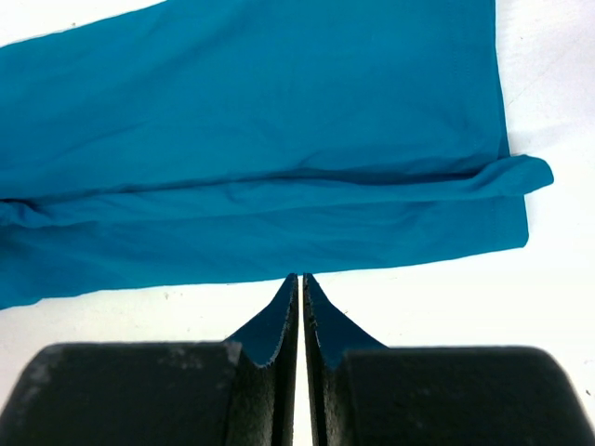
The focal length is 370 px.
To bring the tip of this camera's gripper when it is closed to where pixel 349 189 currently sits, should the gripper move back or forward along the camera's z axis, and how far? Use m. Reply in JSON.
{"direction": "forward", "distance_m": 0.093}

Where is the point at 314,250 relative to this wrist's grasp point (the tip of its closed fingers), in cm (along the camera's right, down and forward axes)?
(0.9, -0.2, 12.4)

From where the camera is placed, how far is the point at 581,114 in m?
0.221

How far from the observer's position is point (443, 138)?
0.762 feet

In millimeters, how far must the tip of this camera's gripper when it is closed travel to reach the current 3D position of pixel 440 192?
116

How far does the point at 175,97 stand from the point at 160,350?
0.806 feet

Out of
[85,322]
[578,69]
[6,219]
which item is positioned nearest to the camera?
[578,69]

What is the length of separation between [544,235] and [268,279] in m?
0.201

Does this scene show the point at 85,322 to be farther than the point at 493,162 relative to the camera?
Yes

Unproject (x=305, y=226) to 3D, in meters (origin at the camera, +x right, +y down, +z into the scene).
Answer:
(0.000, -0.002, 0.268)

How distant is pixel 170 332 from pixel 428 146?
26.6cm

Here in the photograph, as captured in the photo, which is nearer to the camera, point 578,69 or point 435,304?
point 578,69

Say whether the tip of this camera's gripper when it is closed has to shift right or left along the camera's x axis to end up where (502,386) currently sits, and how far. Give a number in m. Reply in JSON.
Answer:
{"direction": "right", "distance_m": 0.019}

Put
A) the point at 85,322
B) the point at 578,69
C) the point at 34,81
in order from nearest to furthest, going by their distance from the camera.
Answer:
1. the point at 578,69
2. the point at 34,81
3. the point at 85,322

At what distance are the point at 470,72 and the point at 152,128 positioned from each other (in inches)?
8.29

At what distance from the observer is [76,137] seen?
0.263 metres

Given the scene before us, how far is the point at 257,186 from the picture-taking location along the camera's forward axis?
255 millimetres

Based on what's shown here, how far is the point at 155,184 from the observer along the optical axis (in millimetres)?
267

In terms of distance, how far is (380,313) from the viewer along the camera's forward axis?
0.958ft

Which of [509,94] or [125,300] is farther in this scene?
[125,300]

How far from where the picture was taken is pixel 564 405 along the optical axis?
31mm

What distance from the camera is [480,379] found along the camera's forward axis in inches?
1.25

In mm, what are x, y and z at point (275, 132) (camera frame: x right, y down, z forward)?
(-20, -64, 244)

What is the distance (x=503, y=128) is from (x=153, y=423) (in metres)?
0.254

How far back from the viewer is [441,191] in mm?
220

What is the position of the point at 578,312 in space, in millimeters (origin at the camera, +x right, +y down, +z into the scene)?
(203, 62, 268)

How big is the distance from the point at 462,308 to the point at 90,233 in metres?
0.299
